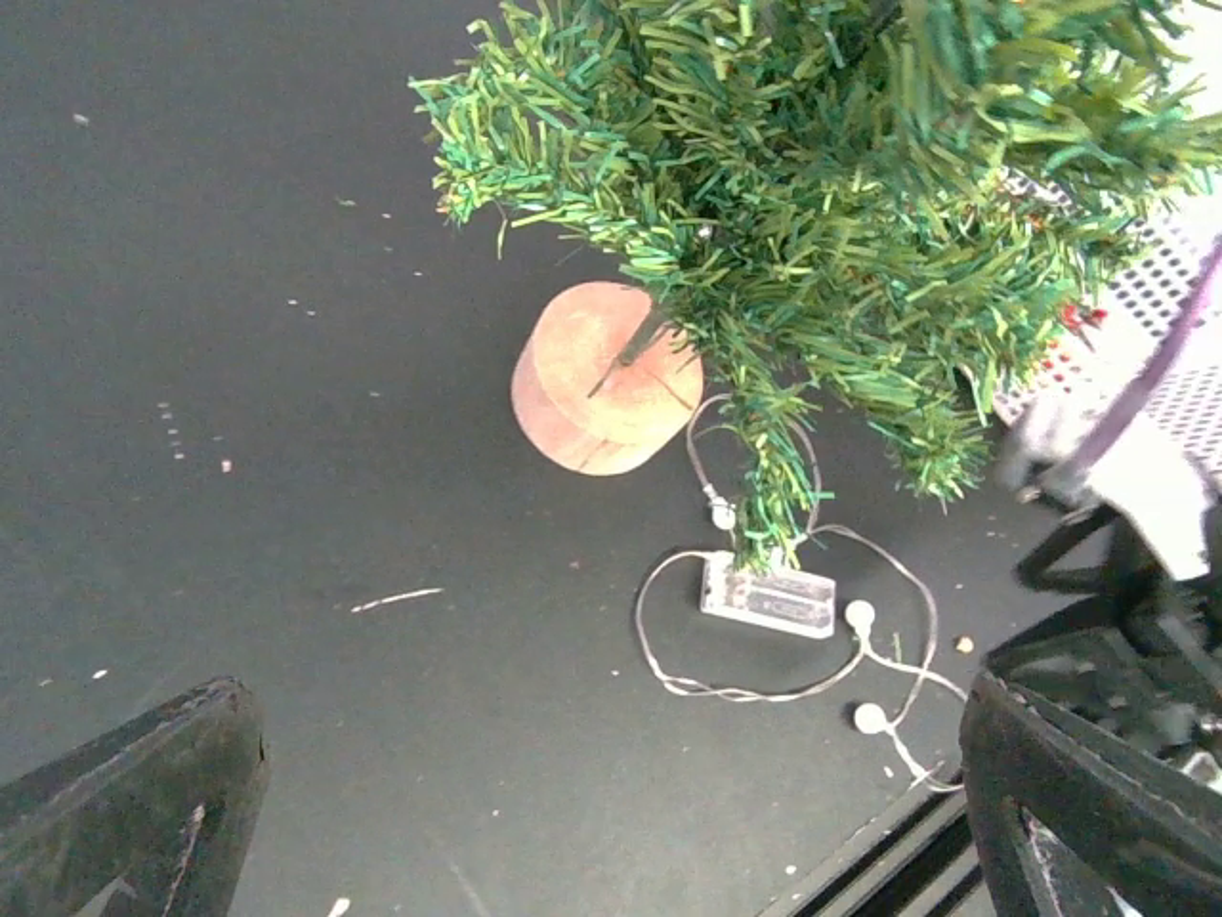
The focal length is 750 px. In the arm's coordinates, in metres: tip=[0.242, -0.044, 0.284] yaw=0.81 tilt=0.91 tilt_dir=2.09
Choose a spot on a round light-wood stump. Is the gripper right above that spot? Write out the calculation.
Round light-wood stump: pixel (608, 430)
Going straight down, the gripper lands at: (411, 770)
Offset right in the picture ≈ 0.073 m
Offset up in the picture ≈ 0.157 m
Picture right, in the arm's axes = (cos(yaw), sin(yaw)) = (cos(0.81), sin(0.81)) = (0.689, 0.724)
Picture up, in the arm's axes = (-sin(yaw), cos(yaw)) = (-0.724, 0.689)
Move = offset right * picture right + offset up * picture up = 0.073 * (0.689, 0.724) + 0.157 * (-0.724, 0.689) = (-0.063, 0.161) m
Target = tip + move = (0.242, -0.044) + (-0.063, 0.161) = (0.179, 0.117) m
Length of the move = sqrt((-0.063)^2 + 0.161^2) = 0.173 m
Lined up (within 0.02 m)? 0.173 >= 0.02, so no
